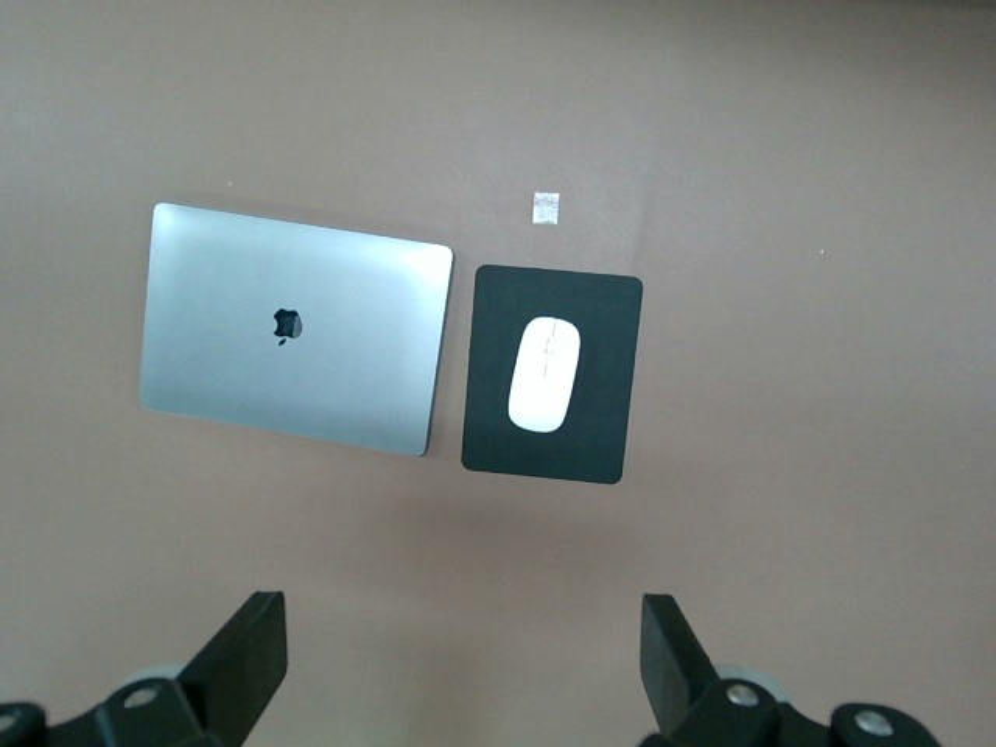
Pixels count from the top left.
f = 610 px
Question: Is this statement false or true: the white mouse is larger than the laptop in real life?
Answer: False.

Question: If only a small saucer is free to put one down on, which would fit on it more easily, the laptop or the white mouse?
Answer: The white mouse.

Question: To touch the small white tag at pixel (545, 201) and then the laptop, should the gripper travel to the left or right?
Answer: Left.

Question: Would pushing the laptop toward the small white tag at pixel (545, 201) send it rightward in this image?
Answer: Yes.

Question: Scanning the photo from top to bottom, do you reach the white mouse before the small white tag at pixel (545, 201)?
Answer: No.

